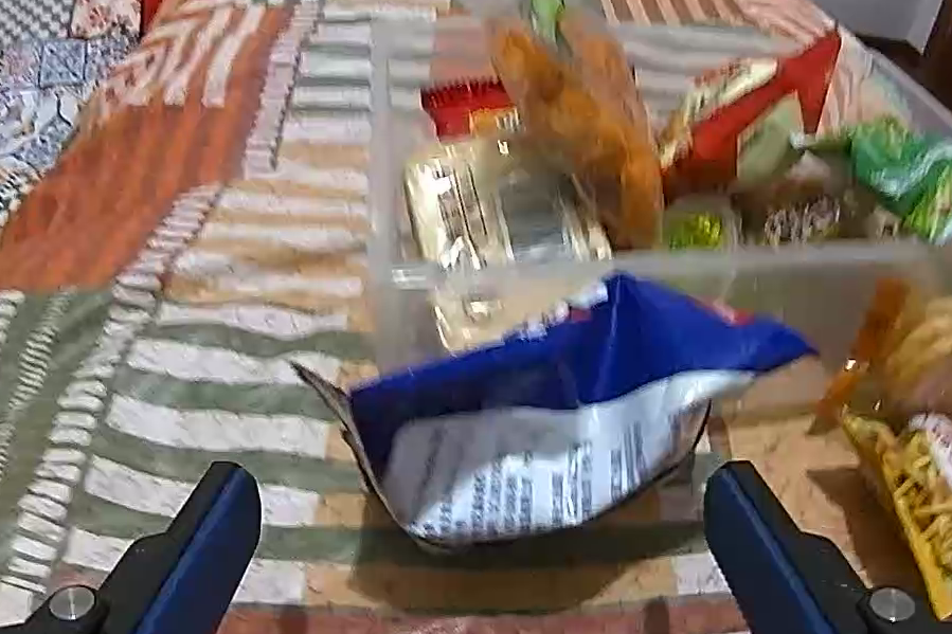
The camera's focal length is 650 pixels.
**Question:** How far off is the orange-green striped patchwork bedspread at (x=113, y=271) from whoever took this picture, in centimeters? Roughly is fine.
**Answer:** ~23 cm

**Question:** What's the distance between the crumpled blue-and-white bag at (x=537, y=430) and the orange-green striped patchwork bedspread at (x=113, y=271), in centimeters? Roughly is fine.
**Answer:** ~20 cm

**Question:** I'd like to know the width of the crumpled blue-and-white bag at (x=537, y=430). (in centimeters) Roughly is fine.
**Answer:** ~4 cm

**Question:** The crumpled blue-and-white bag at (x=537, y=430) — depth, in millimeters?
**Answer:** ~119 mm

